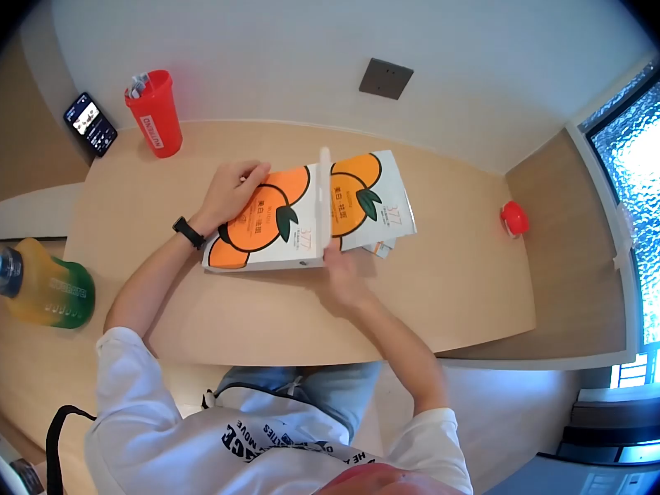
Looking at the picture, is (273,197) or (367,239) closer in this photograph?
(367,239)

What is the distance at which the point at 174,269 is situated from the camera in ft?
1.09

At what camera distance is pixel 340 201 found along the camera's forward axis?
337 mm

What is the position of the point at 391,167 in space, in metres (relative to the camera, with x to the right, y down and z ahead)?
(0.084, -0.110, 0.329)

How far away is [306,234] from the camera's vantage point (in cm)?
33.0

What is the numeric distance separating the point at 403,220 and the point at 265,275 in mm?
209

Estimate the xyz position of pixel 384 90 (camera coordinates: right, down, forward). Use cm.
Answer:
(11.0, -32.1, 43.9)

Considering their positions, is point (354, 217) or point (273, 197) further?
point (273, 197)

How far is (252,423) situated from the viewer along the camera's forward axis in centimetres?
33.5

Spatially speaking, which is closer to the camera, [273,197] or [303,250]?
[303,250]

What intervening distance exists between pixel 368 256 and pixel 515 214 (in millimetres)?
500

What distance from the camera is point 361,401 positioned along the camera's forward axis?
1.798ft

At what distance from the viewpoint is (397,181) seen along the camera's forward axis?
0.32 m

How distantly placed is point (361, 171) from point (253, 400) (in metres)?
0.50

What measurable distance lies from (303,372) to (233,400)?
25.4cm

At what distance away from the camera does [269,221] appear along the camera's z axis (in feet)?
1.16

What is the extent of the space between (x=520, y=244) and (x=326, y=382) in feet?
2.18

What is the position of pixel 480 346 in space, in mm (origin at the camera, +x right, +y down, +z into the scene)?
(434, 277, 595)

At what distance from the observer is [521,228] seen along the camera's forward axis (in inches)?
23.47

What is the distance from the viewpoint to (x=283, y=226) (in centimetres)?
34.5

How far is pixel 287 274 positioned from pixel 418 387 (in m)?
0.28
